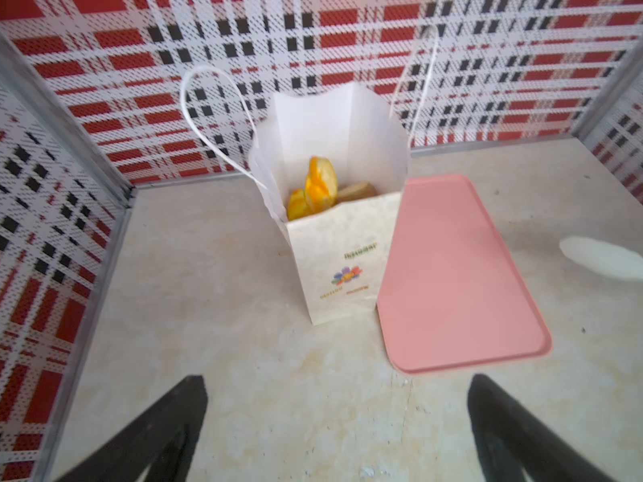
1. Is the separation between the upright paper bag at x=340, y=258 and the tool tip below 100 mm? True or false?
False
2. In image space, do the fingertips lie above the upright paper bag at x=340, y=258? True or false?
False
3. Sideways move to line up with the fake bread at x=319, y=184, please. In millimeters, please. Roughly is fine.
13 to the left
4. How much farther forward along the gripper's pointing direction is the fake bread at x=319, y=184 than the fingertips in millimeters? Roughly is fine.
261
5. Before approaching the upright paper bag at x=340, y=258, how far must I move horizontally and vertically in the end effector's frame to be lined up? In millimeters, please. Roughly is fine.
11 to the right and 66 down
